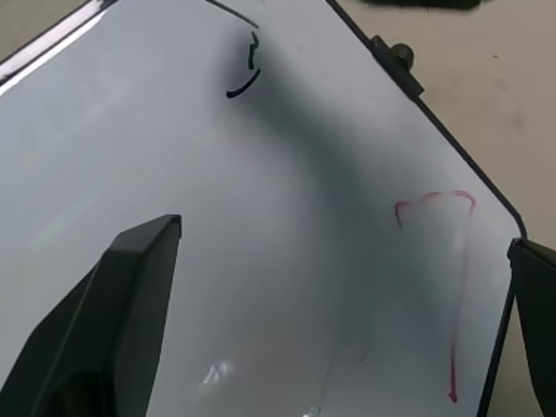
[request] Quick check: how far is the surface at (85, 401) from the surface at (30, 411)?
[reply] roughly 0.4 inches
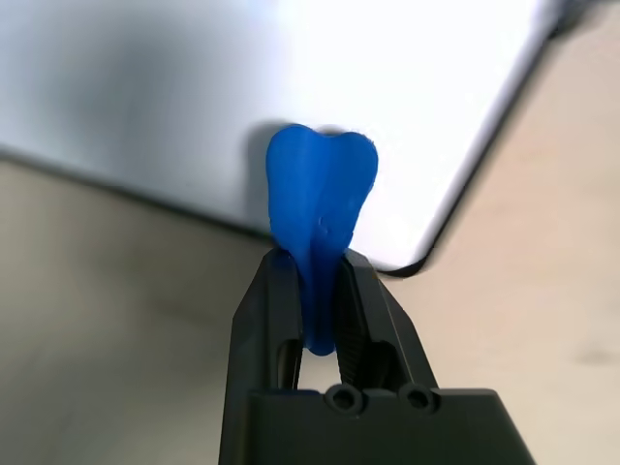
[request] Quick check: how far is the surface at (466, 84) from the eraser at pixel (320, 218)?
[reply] roughly 2.6 inches
